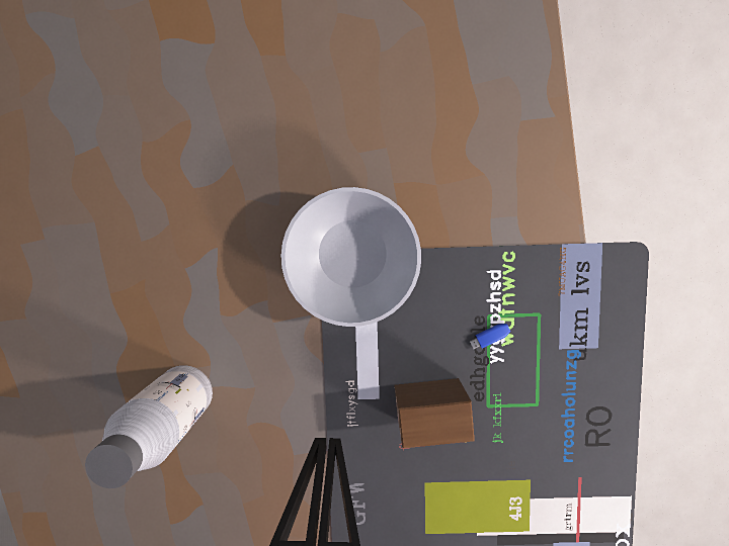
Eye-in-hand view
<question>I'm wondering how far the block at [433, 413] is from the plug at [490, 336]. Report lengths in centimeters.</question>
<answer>8.6</answer>
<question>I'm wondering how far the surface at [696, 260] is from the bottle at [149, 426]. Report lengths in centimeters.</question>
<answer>122.3</answer>
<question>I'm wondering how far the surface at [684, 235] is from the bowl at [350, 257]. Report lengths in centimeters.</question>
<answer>103.8</answer>
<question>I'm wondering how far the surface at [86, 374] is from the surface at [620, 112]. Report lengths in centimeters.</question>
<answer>114.3</answer>
